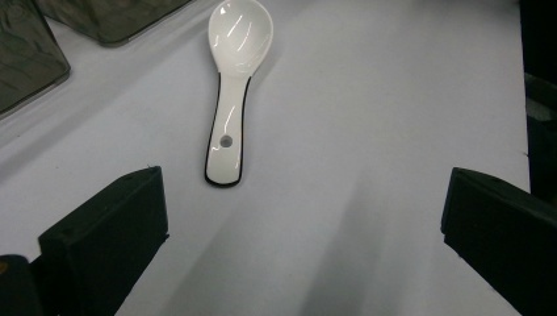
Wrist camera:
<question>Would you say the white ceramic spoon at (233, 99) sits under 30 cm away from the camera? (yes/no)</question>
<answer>Yes.</answer>
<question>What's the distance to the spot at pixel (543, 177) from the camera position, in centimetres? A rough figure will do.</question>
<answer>25 cm.</answer>
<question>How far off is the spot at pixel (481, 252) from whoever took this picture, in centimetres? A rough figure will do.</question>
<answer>7 cm.</answer>
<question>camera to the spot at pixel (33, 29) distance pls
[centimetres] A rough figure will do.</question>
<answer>14 cm.</answer>
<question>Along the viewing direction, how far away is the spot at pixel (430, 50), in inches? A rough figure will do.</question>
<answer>9 in.</answer>
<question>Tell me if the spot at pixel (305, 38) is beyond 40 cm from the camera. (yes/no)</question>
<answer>No.</answer>
